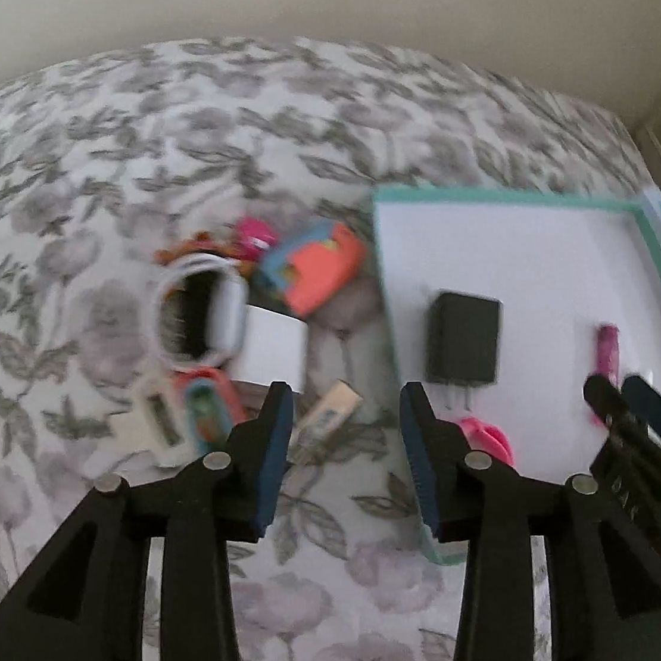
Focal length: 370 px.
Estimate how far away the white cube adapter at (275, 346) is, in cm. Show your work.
Physical span ≈ 4.0 cm
Edges: (265, 385), (284, 315)
Apparent span = √((284 − 265)² + (385 − 315)²) = 73 px
Distance = focal length × physical span ÷ apparent span = 370 × 4.0 ÷ 73 = 20.3 cm
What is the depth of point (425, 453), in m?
0.085
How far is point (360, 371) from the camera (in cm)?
21.8
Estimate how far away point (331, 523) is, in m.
0.180
